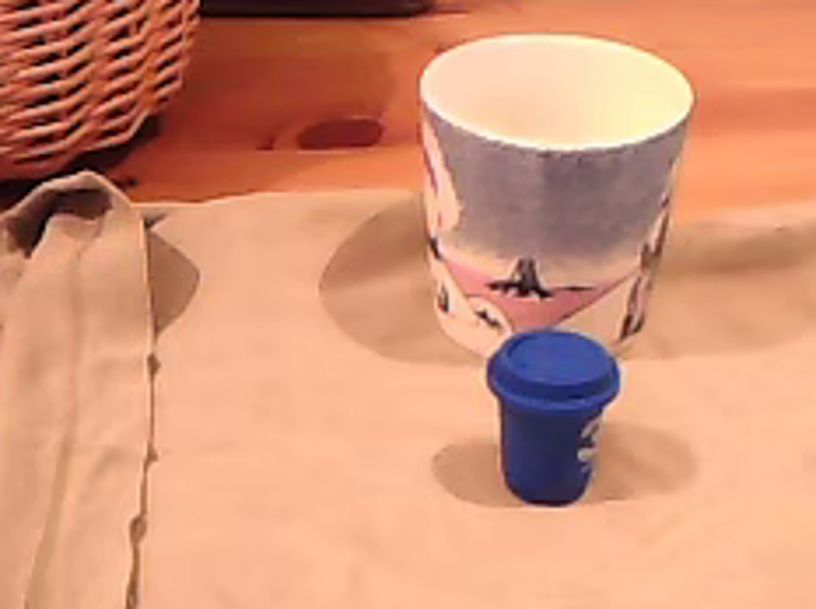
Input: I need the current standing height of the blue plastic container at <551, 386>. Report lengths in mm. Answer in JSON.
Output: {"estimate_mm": 44}
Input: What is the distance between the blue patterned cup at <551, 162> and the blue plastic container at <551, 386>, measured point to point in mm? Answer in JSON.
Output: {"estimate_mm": 73}
